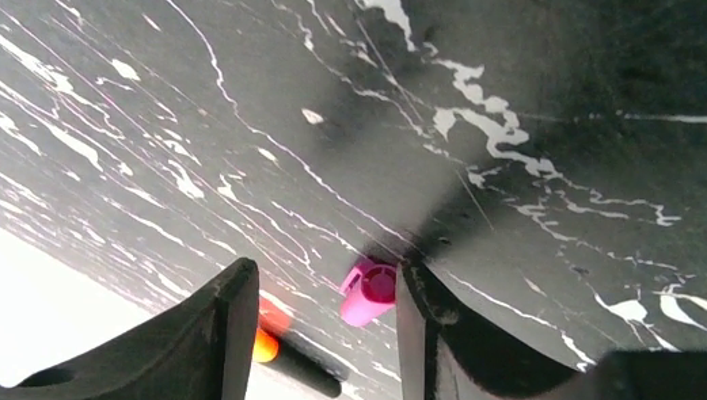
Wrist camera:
Depth of the point at 546,96 from the viewer, in mm? Answer: 77 mm
depth of the point at 532,21
In mm, please. Answer: 68 mm
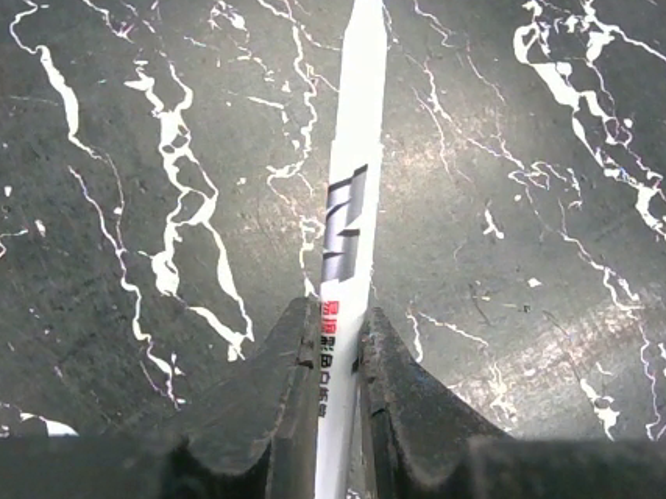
Depth of the point at 343,194 from the viewer, in mm? Answer: 131 mm
depth of the point at 323,407
In mm, please. Answer: 136 mm
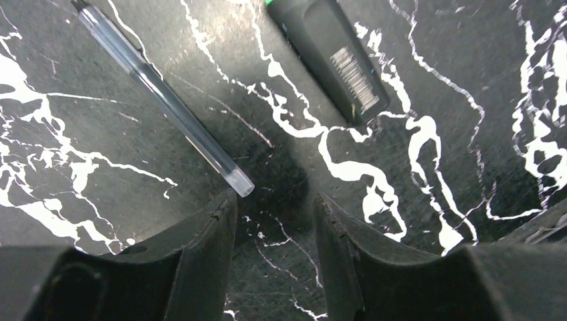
Depth of the point at 79,133 from the viewer, in mm? Answer: 142 mm
depth of the point at 57,47
In mm, please. Answer: 130 mm
